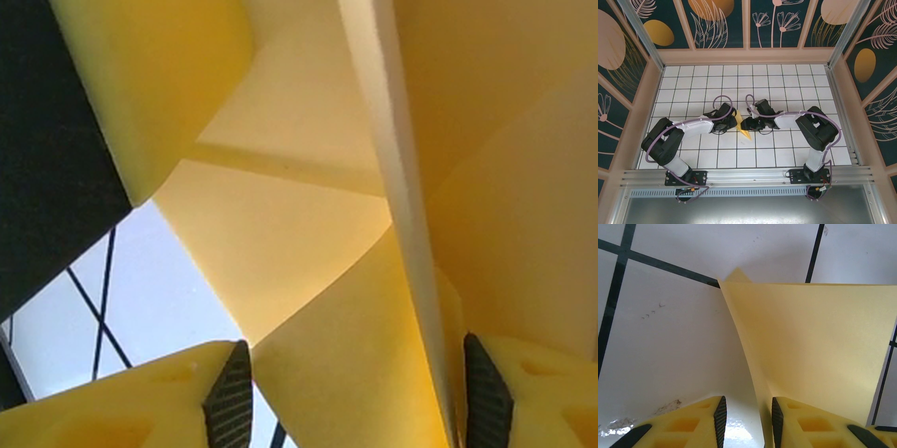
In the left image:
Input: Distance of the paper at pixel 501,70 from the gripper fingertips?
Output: 2.0 in
